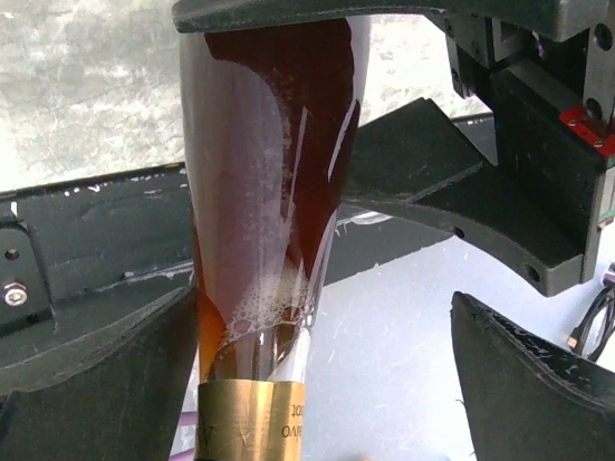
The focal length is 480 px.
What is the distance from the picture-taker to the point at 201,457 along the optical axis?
12.4cm

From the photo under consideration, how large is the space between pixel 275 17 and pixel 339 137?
0.04 metres

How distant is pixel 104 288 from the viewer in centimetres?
29.8

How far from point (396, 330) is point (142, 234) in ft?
0.91

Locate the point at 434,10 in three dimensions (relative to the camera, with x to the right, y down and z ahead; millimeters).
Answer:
(29, -50, 109)

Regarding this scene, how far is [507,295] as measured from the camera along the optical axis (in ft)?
1.90

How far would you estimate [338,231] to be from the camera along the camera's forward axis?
1.262 feet

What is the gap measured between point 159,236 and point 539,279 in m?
0.23

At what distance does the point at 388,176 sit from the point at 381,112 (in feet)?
0.67

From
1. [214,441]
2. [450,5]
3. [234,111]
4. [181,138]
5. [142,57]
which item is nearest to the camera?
[450,5]

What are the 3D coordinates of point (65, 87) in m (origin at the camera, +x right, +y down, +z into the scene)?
(-0.122, -0.072, 0.255)

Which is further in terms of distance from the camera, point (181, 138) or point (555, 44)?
point (181, 138)

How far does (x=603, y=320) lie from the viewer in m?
0.79

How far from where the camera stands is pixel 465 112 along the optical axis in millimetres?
424

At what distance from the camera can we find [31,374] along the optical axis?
0.08 m

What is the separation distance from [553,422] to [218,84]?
0.419 feet

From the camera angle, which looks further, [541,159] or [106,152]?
[106,152]

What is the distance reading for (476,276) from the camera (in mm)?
524

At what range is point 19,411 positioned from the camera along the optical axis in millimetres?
68

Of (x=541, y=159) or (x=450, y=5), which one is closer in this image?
(x=450, y=5)

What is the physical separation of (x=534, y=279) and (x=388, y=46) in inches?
9.93

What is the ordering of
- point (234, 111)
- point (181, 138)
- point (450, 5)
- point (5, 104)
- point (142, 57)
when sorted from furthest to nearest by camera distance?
point (181, 138) → point (142, 57) → point (5, 104) → point (234, 111) → point (450, 5)

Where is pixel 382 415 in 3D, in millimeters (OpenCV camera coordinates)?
(82, 203, 517)
